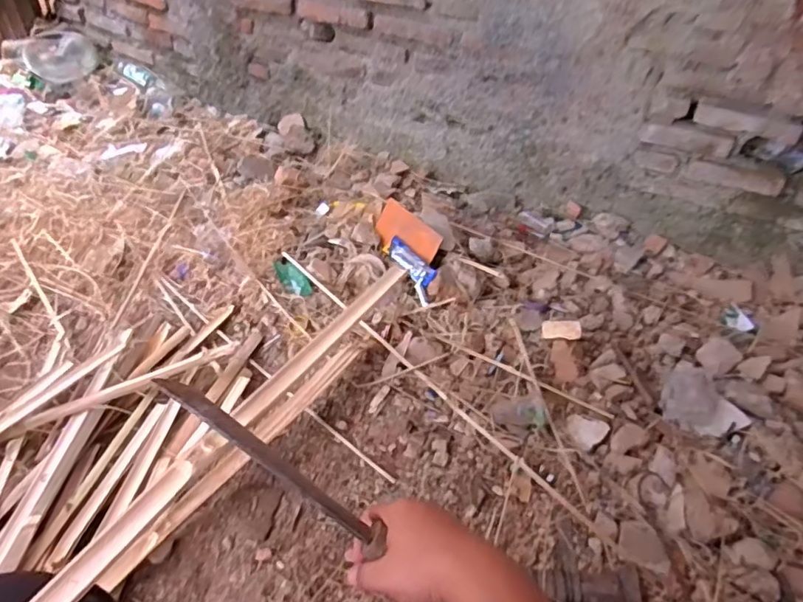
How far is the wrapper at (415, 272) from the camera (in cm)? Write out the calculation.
Edge pixels: (390, 243), (429, 304)
True size ≈ 16.3 cm
Size in the image = √((429 - 390)² + (304 - 243)²) = 72 px
Focal length ≈ 550 px
Distance from the camera = focal length · true size / size in the image = 550 · 16.3 / 72 = 124.5 cm
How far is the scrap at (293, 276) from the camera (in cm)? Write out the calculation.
Edge pixels: (274, 261), (309, 296)
True size ≈ 10.9 cm
Size in the image = √((309 - 274)² + (296 - 261)²) = 49 px
Distance from the camera = focal length · true size / size in the image = 550 · 10.9 / 49 = 122.3 cm
